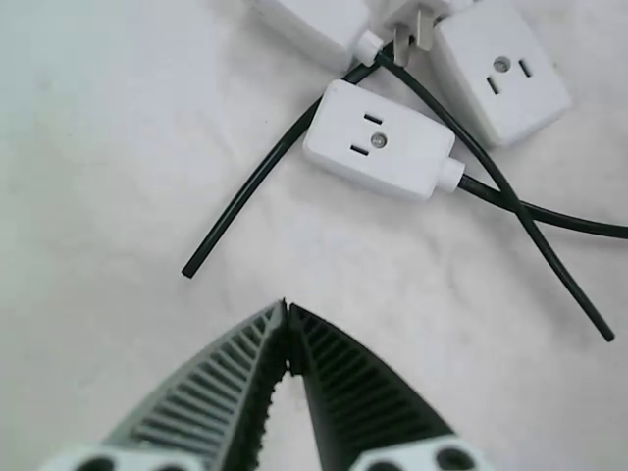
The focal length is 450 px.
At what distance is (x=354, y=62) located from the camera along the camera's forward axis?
0.16 metres

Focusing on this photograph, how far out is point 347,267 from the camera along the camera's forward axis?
0.535 feet

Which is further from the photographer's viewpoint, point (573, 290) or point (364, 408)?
point (573, 290)

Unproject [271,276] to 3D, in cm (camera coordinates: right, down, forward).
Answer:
(-1.2, 1.7, 16.7)

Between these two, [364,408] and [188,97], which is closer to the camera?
[364,408]

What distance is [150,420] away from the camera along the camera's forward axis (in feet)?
0.29

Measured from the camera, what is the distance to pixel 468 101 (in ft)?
0.47

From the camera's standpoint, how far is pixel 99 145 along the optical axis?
0.17 m

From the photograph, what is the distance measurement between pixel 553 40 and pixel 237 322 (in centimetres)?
14.8

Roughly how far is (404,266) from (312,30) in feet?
0.29

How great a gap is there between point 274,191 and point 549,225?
0.319ft

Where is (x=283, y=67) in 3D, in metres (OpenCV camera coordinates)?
(-0.008, -0.059, 0.162)

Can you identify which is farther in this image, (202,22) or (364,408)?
(202,22)

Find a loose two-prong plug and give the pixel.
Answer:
(424,31)

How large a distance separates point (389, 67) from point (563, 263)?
0.300ft

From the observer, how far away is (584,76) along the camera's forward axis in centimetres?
15.0

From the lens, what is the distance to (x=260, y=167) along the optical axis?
0.534 ft

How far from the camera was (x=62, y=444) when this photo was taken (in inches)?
7.12
